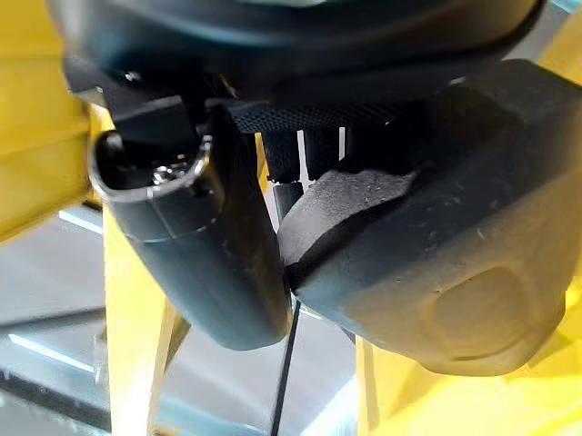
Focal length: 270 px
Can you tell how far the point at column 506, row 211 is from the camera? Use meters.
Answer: 0.087 m.
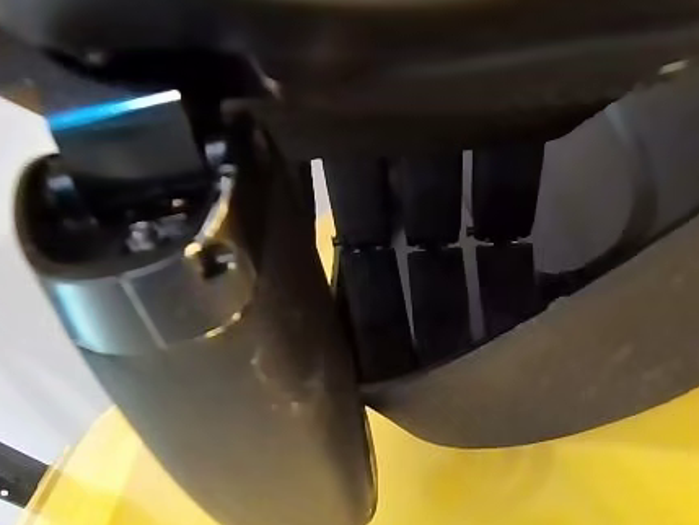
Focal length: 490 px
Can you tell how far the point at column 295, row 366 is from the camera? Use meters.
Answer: 0.065 m.
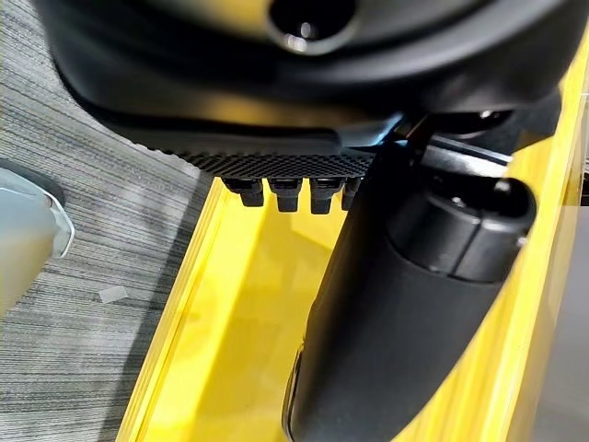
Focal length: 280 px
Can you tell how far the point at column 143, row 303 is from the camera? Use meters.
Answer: 0.574 m.
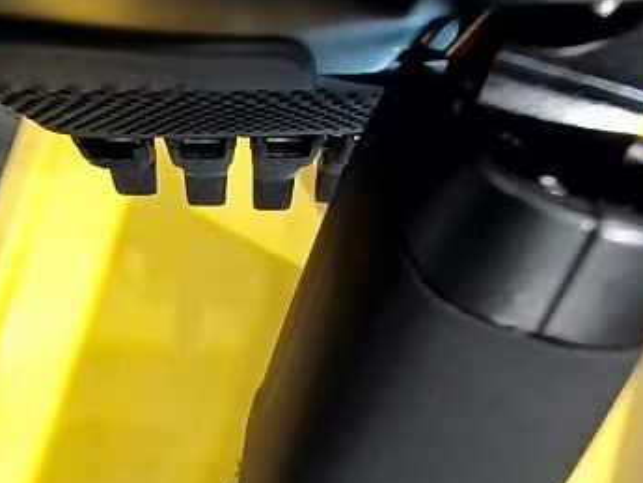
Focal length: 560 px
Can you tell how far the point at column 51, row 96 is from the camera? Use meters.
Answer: 0.077 m.
